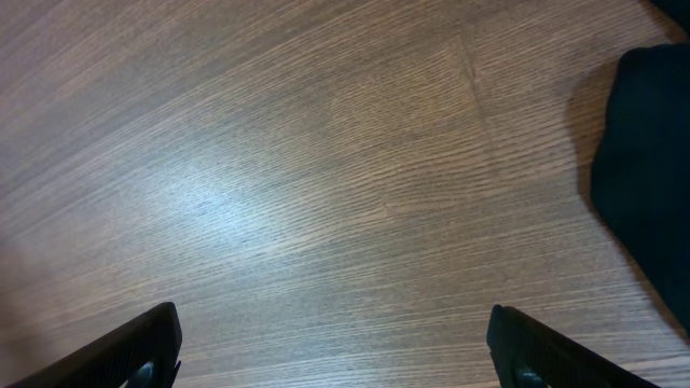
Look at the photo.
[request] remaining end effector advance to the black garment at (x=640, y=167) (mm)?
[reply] 107 mm.
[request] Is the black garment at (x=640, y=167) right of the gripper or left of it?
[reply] Right.
